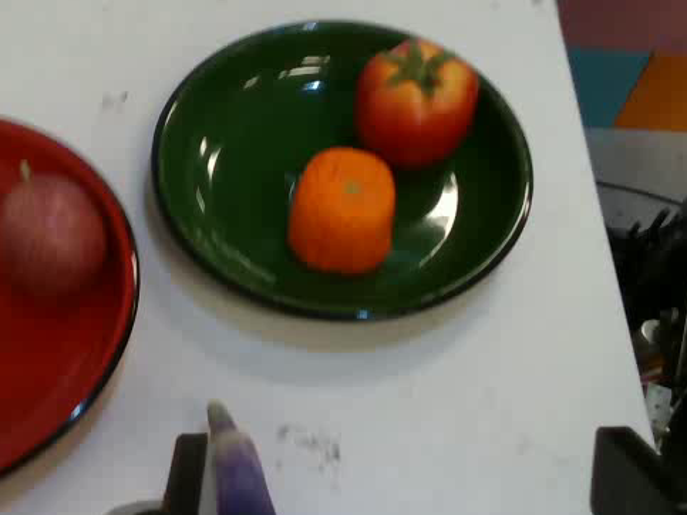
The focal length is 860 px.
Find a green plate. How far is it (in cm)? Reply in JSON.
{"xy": [239, 151], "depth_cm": 54.8}
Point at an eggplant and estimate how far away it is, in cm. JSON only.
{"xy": [242, 484], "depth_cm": 40.3}
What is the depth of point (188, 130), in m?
0.54
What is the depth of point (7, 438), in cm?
44.5
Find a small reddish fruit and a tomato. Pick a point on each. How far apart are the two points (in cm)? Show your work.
Small reddish fruit: pixel (47, 235), depth ≈ 45.4 cm
Tomato: pixel (416, 98), depth ≈ 49.5 cm
Offset across the image ≈ 21.8 cm
Depth offset = 49.5 − 45.4 = 4.1 cm
Distance = √(offset across the image² + depth offset²) = √(21.8² + 4.1²) = 22.2 cm
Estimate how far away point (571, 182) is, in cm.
54.2
